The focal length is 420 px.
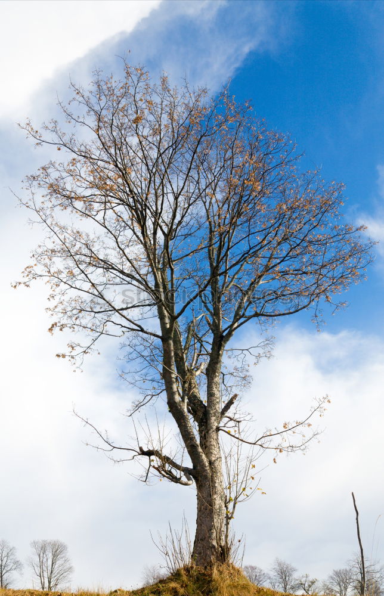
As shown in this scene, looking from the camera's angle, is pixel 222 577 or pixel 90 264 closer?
pixel 222 577

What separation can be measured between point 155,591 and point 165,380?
2.91 m

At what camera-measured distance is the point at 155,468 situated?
644cm

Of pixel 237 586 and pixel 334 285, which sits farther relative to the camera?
pixel 334 285

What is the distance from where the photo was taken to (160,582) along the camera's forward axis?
19.1ft

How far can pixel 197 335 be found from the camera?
28.0ft

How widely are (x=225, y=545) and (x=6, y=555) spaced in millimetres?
33514

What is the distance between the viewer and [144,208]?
746 cm

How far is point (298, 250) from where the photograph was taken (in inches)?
331

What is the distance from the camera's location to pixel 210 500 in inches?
246

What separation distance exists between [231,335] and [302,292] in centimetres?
180

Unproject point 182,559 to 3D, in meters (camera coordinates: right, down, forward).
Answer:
(-0.13, 3.72, 5.91)

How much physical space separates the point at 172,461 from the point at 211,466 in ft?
2.06

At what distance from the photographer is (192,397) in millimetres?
7449

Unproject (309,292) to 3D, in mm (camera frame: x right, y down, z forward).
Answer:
(2323, -100, 8250)

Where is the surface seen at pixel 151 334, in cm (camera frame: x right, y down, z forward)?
(-69, 63, 716)

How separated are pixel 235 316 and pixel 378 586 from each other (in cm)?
630

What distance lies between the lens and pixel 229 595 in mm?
5281

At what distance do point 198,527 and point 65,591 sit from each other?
7.35ft

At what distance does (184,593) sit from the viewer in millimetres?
5430
